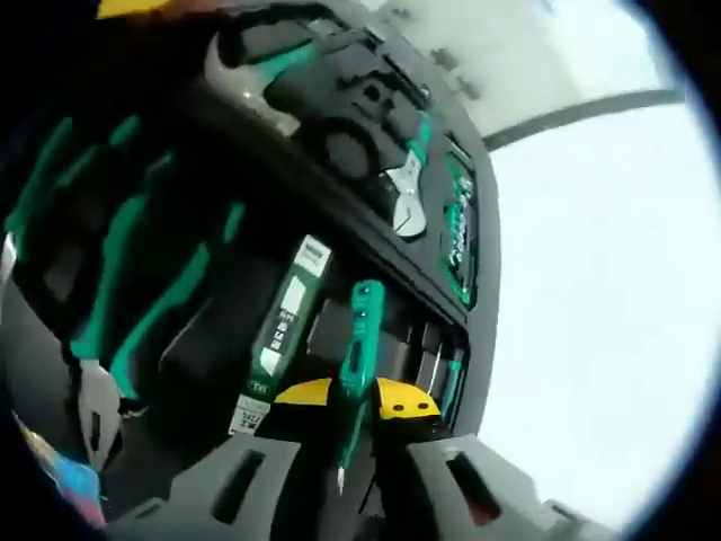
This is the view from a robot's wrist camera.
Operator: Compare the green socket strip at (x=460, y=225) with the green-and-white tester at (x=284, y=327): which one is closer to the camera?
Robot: the green-and-white tester
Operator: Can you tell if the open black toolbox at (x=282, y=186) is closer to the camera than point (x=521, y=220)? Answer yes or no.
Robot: yes
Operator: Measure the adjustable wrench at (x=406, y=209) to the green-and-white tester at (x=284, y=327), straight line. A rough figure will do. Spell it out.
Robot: five inches
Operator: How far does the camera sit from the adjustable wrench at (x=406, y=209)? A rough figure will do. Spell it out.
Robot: seven inches
